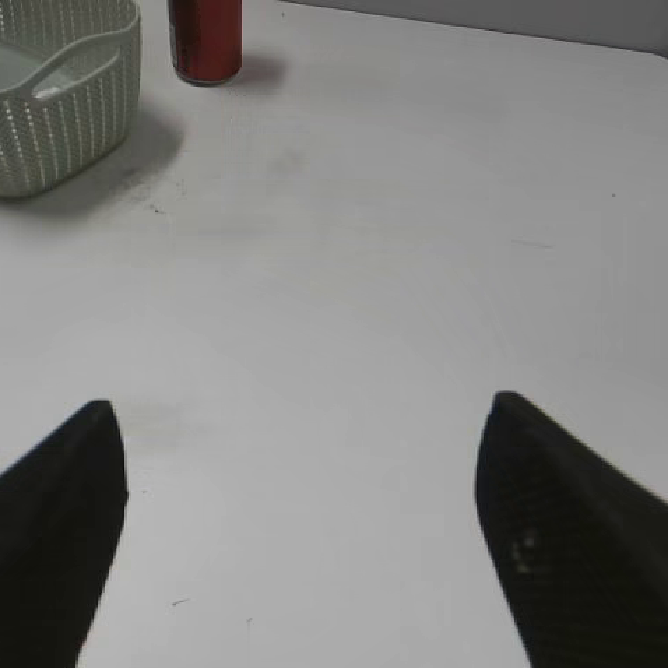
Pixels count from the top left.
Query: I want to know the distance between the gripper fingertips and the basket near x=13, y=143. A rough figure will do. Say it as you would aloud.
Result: Three hundred twenty-nine millimetres.
